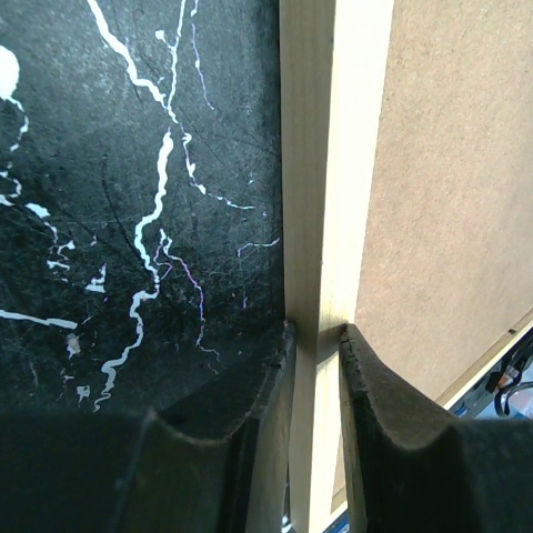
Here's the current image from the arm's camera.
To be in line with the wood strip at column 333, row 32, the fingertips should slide 0.5 cm right.
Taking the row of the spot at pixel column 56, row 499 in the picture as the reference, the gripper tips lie above it.
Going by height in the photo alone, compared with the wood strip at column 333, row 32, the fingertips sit lower.
